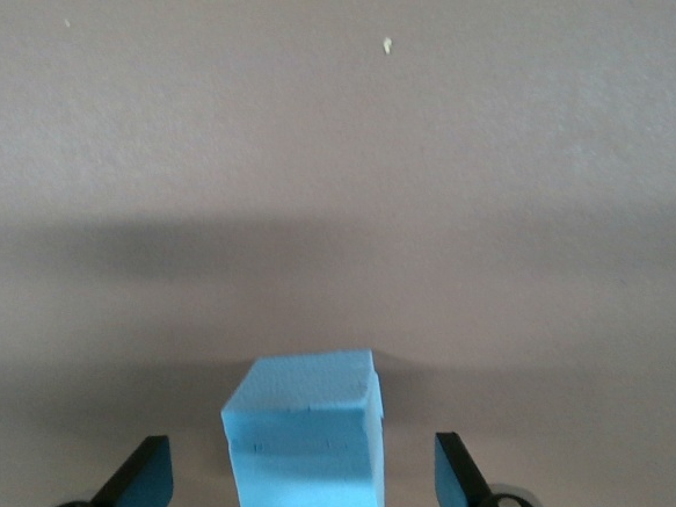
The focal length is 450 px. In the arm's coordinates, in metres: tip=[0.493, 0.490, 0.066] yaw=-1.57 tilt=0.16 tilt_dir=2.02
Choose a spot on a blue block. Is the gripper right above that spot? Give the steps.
Blue block: pixel (309, 446)
Spot straight below the gripper: (303, 443)
Gap right in the image ≈ 0.003 m
Gap up in the image ≈ 0.001 m
Image right, in the arm's axes = (cos(yaw), sin(yaw)) = (cos(-1.57), sin(-1.57)) = (0.001, -1.000)
Image up, in the arm's axes = (-sin(yaw), cos(yaw)) = (1.000, 0.001)
Move = gap right · image right + gap up · image up = 0.003 · (0.001, -1.000) + 0.001 · (1.000, 0.001) = (0.001, -0.003) m
Target = tip + move = (0.493, 0.490) + (0.001, -0.003) = (0.494, 0.487) m
Distance to move = √(0.001² + (-0.003)²) = 0.003 m
Lined up (within 0.02 m)? 0.003 < 0.02, so yes
